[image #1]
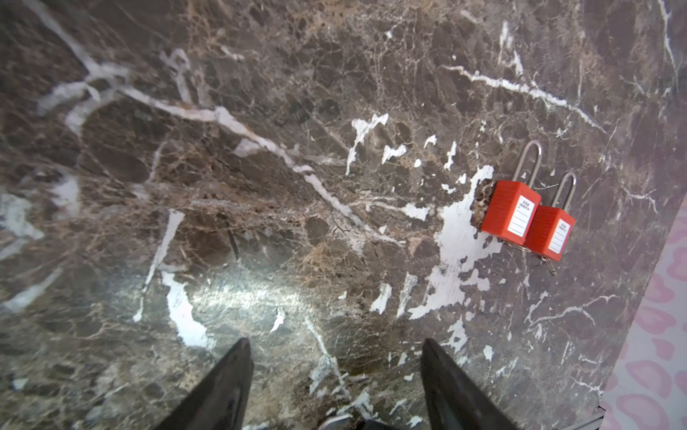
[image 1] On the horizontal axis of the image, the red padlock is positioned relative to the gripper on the right.
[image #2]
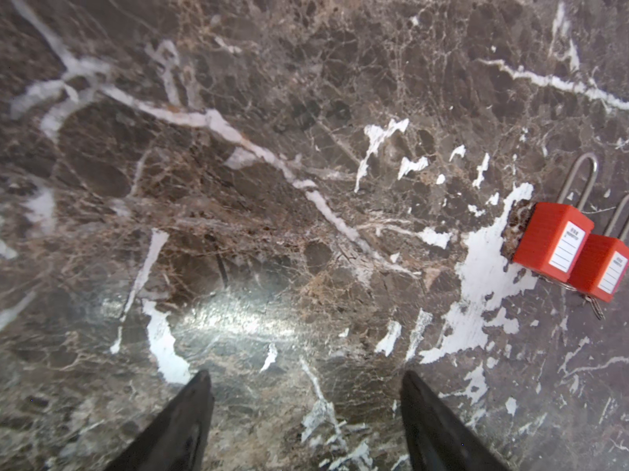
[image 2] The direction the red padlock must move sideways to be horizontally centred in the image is left.
